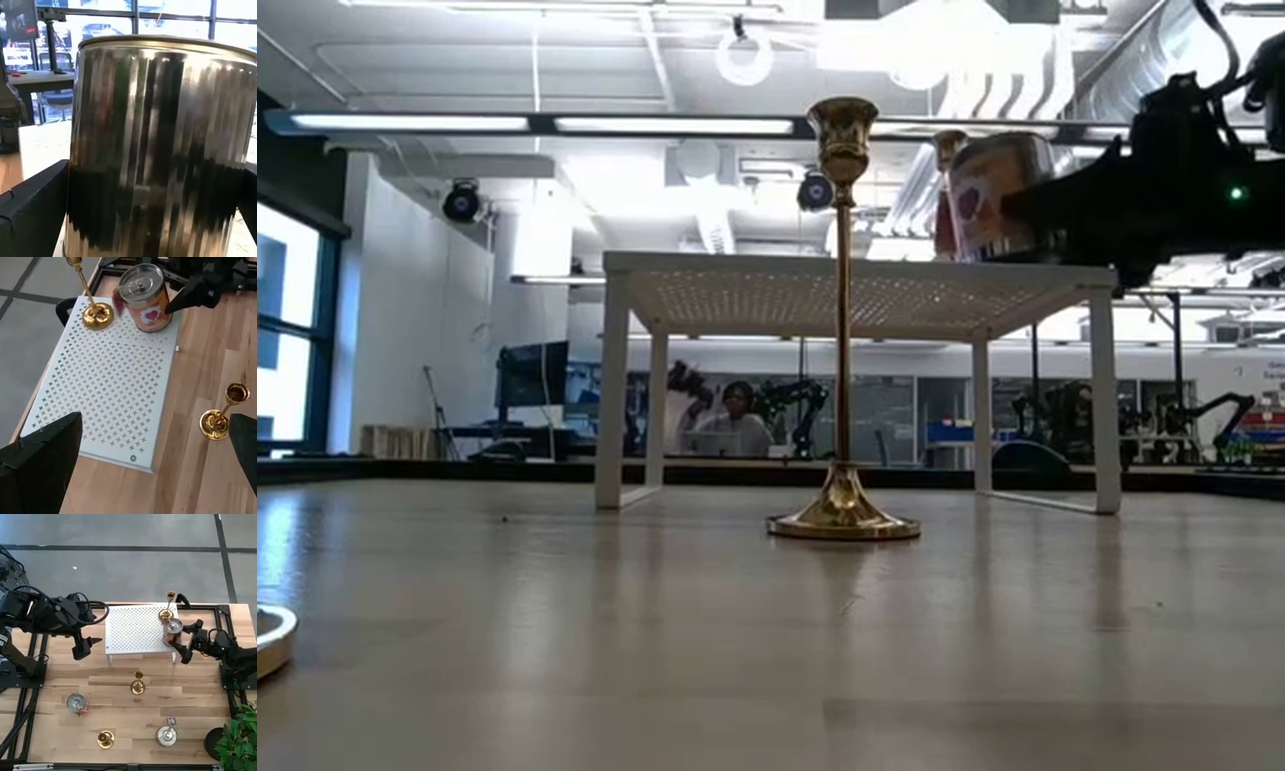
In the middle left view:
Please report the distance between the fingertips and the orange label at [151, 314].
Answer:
About 31.5 centimetres.
